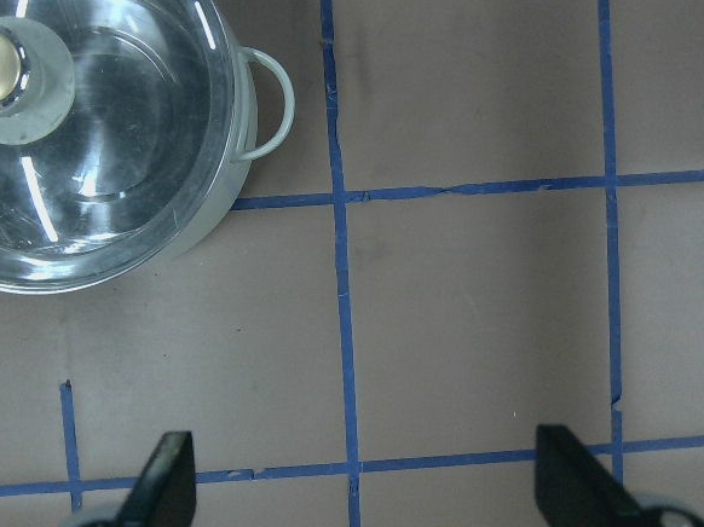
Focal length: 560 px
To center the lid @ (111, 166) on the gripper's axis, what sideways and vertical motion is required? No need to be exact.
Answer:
Left: 16 centimeters; up: 9 centimeters
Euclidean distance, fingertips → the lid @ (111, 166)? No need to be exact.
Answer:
Approximately 30 centimeters
